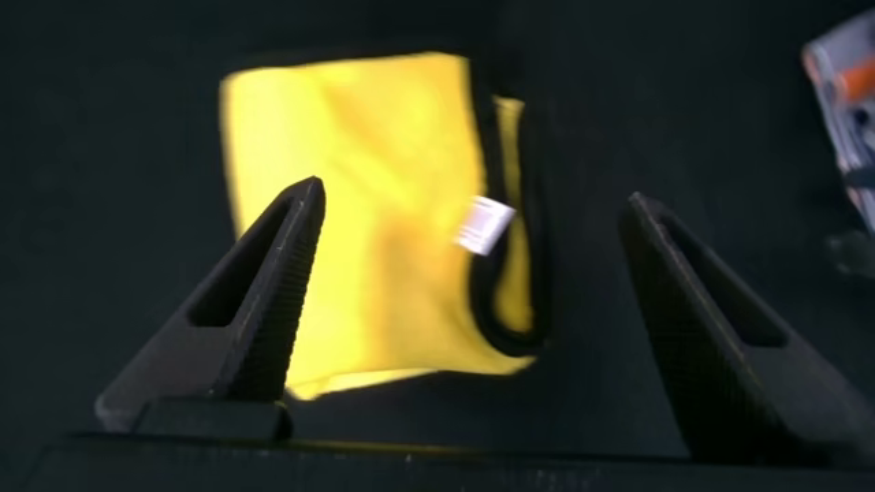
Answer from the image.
Q: Does the width of the small white tag exceed 3cm? Reply YES or NO.
A: NO.
Q: camera frame: the location of the yellow cloth at (362,123) relative to the small white tag at (490,216), as left/right, up/down, forward/back distances? (Unit: centimeters)
A: left by 5.8 / up by 4.4 / forward by 0.6
